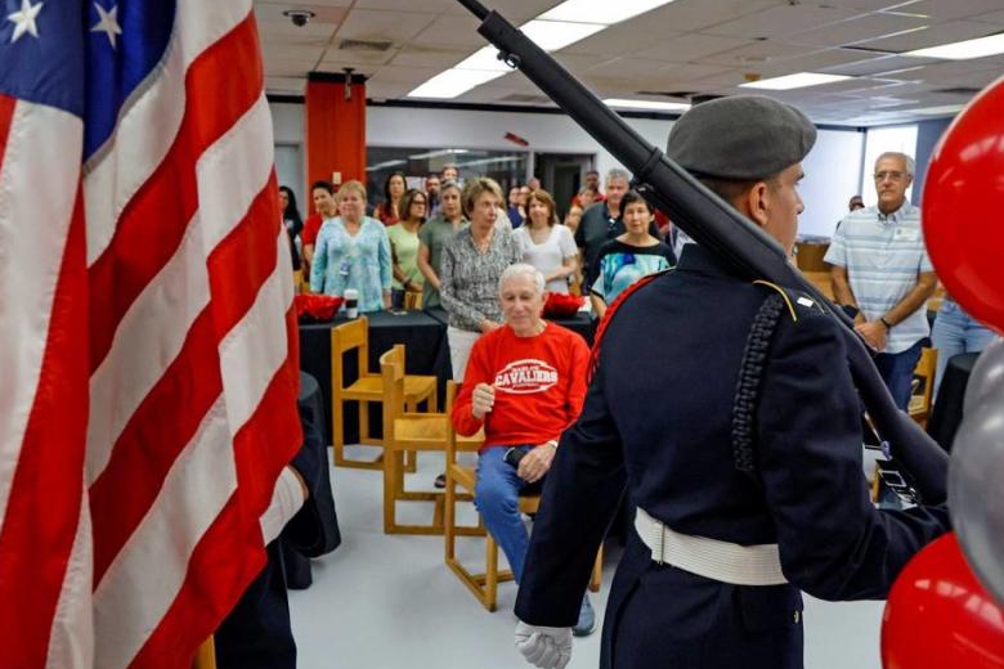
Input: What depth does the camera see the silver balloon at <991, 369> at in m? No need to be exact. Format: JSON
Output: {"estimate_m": 1.0}
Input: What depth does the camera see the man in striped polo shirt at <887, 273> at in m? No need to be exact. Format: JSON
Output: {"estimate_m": 4.0}
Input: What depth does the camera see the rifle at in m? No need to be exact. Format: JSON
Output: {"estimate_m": 1.4}
